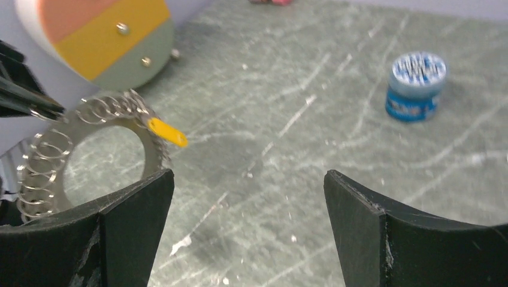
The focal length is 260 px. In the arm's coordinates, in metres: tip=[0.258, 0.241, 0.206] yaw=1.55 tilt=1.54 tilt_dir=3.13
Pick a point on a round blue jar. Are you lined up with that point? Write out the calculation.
Round blue jar: at (419, 73)
Spot straight below the gripper: (303, 260)
Offset right in the image ≈ 0.174 m
Offset up in the image ≈ 0.187 m
Image right, in the arm's axes = (cos(yaw), sin(yaw)) = (cos(1.55), sin(1.55)) = (0.021, 1.000)
Image up, in the arm's axes = (-sin(yaw), cos(yaw)) = (-1.000, 0.021)
Move = offset right * image right + offset up * image up = 0.174 * (0.021, 1.000) + 0.187 * (-1.000, 0.021) = (-0.183, 0.178) m
Target = tip + move = (0.258, 0.241) + (-0.183, 0.178) = (0.075, 0.419) m
Length of the move = sqrt((-0.183)^2 + 0.178^2) = 0.255 m
Lined up (within 0.02 m)? 0.255 >= 0.02, so no
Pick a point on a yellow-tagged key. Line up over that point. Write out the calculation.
Yellow-tagged key: at (163, 130)
Spot straight below the gripper: (303, 260)
Offset right in the image ≈ -0.104 m
Offset up in the image ≈ 0.090 m
Image right, in the arm's axes = (cos(yaw), sin(yaw)) = (cos(1.55), sin(1.55)) = (0.021, 1.000)
Image up, in the arm's axes = (-sin(yaw), cos(yaw)) = (-1.000, 0.021)
Move = offset right * image right + offset up * image up = -0.104 * (0.021, 1.000) + 0.090 * (-1.000, 0.021) = (-0.092, -0.102) m
Target = tip + move = (0.258, 0.241) + (-0.092, -0.102) = (0.166, 0.139) m
Length of the move = sqrt((-0.092)^2 + (-0.102)^2) = 0.137 m
Lined up already (within 0.02 m)? 0.137 >= 0.02, so no
